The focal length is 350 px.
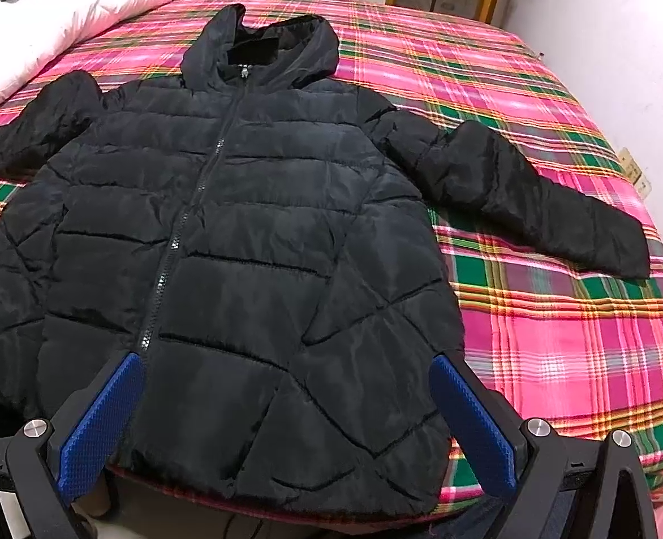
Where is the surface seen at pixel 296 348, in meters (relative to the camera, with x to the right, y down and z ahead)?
(-0.025, 0.057, 0.247)

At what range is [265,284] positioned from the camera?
0.268 meters

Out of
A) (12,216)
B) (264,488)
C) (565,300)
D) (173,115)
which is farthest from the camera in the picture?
(173,115)

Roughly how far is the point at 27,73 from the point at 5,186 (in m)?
0.433

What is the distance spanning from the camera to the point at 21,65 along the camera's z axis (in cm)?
44.3

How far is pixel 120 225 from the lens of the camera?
0.275 m

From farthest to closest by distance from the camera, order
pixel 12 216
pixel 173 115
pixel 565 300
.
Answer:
pixel 173 115, pixel 565 300, pixel 12 216

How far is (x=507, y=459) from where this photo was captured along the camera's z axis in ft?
0.219

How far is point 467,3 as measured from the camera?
2.153 m

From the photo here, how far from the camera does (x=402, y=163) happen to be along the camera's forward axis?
38.3 cm

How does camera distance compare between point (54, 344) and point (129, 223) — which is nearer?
point (54, 344)

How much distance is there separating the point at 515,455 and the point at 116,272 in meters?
0.292

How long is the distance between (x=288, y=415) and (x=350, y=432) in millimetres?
43

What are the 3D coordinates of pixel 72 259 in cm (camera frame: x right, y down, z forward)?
(-22.9, -0.7, 24.9)

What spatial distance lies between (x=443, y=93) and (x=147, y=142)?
52.6cm

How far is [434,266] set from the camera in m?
0.302

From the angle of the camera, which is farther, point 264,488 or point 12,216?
point 12,216

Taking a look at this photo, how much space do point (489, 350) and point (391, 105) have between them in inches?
13.91

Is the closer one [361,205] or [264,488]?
[264,488]

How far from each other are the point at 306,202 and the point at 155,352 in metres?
0.191

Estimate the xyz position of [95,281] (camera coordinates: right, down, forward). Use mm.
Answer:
(-196, 11, 244)

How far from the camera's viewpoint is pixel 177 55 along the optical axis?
577mm

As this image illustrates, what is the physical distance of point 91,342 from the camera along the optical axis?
8.64 inches
